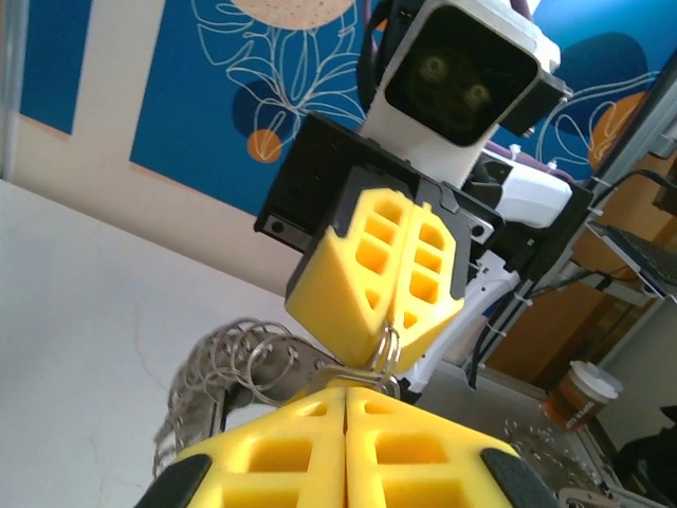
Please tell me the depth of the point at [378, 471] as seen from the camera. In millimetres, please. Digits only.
60
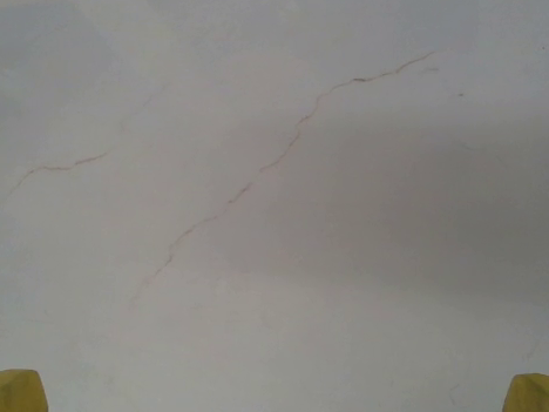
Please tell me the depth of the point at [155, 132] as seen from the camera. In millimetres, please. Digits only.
330
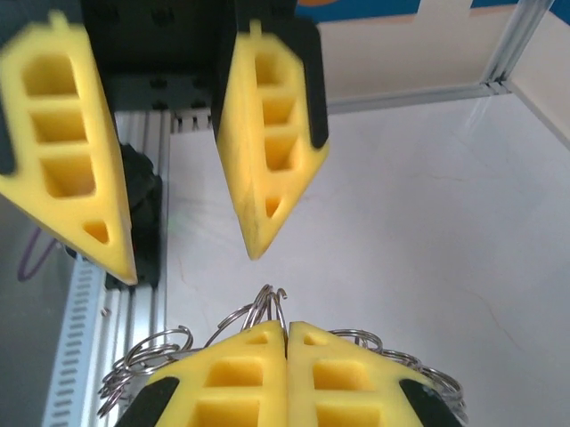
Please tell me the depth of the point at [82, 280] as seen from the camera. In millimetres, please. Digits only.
477
